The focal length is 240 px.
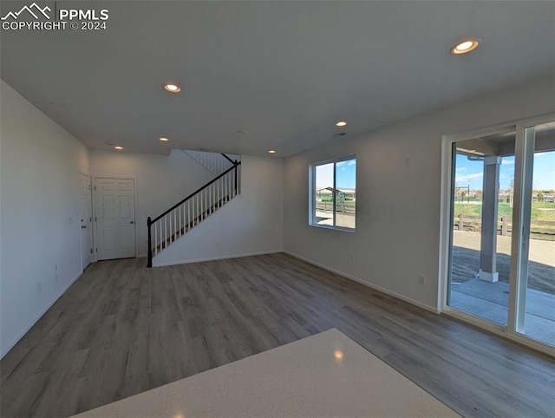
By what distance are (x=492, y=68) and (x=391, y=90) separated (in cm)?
80

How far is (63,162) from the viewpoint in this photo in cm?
395

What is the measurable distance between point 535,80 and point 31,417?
4959mm

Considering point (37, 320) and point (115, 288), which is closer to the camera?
point (37, 320)

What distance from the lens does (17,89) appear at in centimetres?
254

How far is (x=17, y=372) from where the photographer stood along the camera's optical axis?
6.83ft

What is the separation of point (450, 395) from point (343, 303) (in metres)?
1.64

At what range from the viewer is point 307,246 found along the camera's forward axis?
19.0 feet

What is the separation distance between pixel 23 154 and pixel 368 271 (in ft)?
16.2

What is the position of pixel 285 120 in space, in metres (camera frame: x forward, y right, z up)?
(3.52, 0.12, 1.28)

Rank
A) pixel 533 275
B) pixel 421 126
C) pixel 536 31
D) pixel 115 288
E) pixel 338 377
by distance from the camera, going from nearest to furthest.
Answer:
pixel 338 377 < pixel 536 31 < pixel 533 275 < pixel 421 126 < pixel 115 288

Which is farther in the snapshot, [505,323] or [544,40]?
[505,323]

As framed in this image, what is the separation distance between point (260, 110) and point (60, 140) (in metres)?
3.25

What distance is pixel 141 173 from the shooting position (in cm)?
623

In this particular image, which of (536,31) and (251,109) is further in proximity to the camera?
(251,109)

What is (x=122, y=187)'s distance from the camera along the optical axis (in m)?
6.03

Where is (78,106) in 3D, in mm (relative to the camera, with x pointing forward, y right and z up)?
(2996, -2447, 1263)

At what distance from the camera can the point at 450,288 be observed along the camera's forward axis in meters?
3.20

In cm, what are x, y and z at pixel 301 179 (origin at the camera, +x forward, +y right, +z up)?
(598, 59, 73)

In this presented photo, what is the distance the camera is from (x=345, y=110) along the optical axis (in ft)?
10.3

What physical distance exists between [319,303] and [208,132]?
3.25 metres

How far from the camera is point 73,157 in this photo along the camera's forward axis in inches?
174

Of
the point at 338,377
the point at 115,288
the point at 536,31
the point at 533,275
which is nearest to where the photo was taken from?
the point at 338,377
